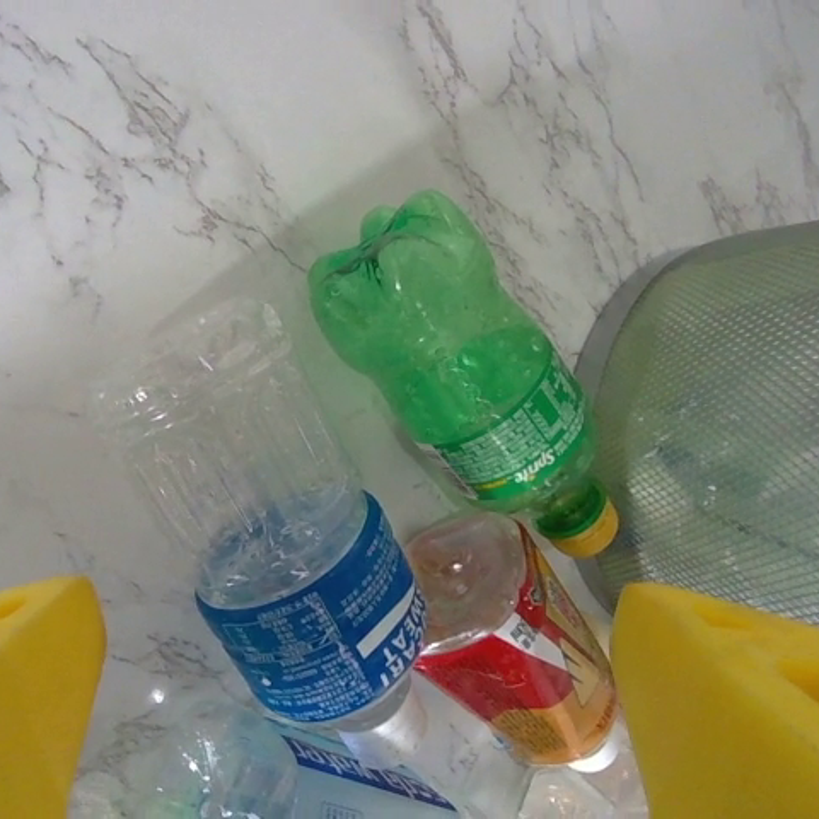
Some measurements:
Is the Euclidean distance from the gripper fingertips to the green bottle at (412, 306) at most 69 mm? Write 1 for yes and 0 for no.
0

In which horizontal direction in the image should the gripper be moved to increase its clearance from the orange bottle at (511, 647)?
left

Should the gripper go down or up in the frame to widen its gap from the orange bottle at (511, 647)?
up

